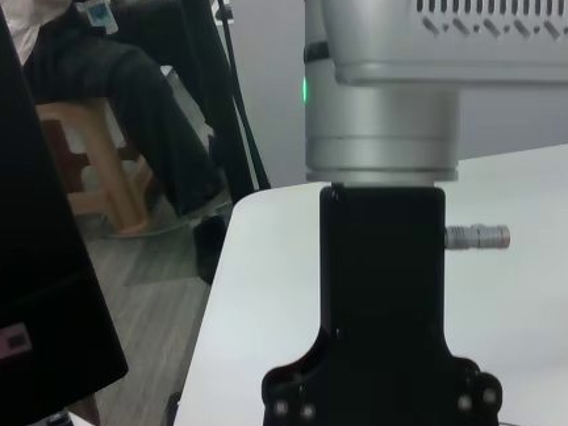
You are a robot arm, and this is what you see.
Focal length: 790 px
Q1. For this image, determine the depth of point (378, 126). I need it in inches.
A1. I'd estimate 9.3 in.

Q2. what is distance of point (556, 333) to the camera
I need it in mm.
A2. I'd say 441 mm.

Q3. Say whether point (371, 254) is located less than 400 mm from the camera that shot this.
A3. yes

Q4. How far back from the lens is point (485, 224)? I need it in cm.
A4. Its depth is about 56.0 cm.

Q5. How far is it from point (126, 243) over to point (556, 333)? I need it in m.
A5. They're about 1.860 m apart.

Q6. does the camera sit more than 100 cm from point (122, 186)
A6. yes

